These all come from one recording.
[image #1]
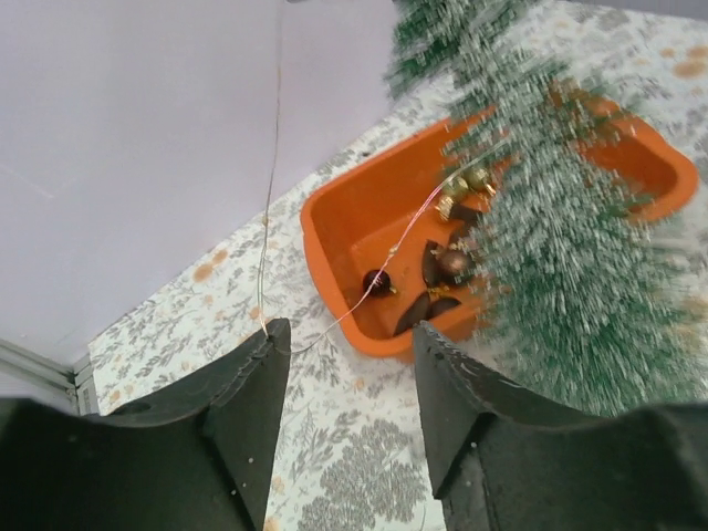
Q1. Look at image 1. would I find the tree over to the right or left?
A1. Right.

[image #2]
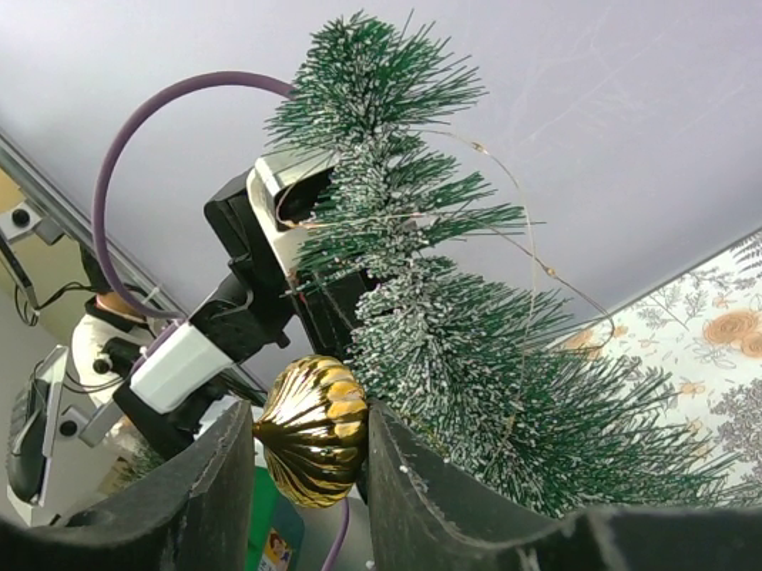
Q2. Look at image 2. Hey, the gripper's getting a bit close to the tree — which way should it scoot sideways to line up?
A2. Right.

